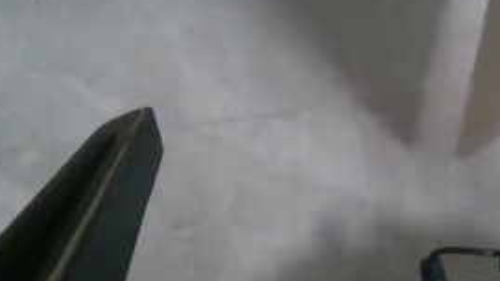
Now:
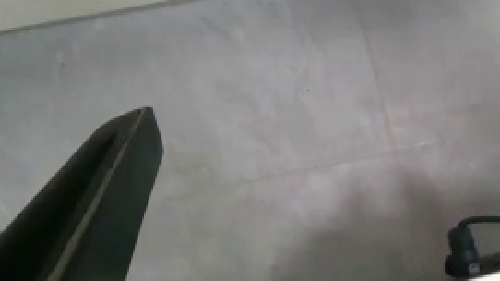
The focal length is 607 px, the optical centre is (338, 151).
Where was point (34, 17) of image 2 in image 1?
out of view
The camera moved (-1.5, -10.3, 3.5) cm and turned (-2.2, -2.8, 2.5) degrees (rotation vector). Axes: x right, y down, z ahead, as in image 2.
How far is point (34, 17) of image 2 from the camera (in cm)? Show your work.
Match in image 1: out of view, so can't triangulate
Estimated depth: about 68.3 cm
